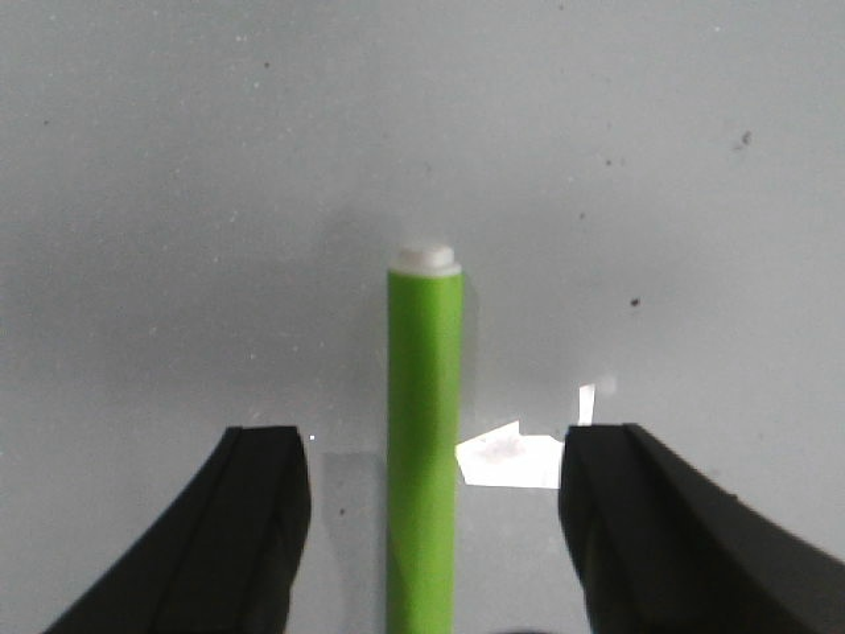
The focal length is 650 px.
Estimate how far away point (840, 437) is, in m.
0.154
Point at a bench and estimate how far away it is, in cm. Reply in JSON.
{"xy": [160, 198], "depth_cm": 14.2}
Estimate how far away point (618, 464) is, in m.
0.099
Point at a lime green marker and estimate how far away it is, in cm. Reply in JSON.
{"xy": [427, 448], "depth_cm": 14.5}
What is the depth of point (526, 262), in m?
0.145
